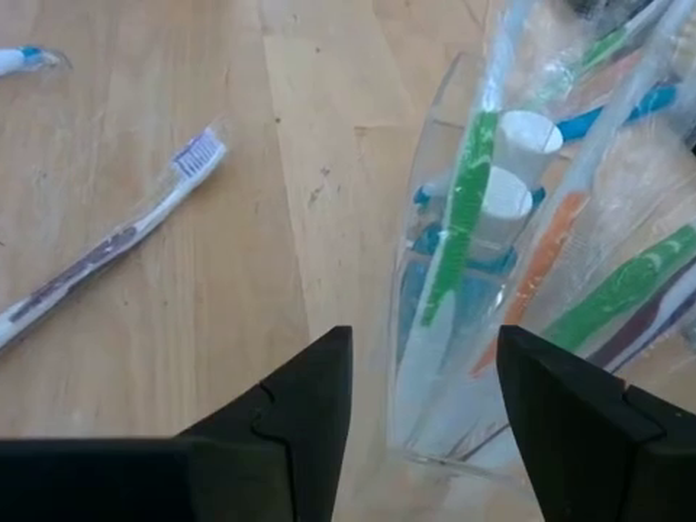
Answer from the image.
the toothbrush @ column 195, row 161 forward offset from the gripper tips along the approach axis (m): 0.150
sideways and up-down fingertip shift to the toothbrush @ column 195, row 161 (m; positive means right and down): (-0.107, -0.020)
